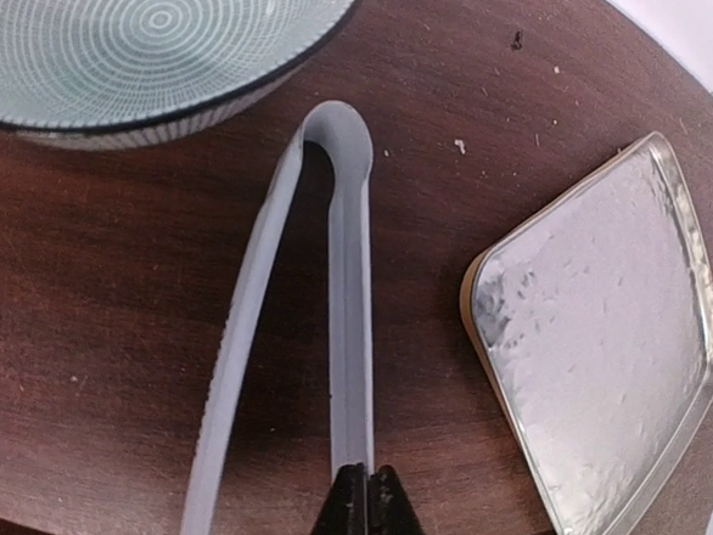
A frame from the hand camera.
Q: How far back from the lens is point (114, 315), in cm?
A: 10.5 cm.
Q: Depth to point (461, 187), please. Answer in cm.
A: 14.8 cm.
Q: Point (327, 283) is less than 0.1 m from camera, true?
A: No.
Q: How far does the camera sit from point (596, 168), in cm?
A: 18.0 cm.
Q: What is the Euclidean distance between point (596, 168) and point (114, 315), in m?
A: 0.215 m.
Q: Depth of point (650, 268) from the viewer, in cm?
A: 18.6 cm.
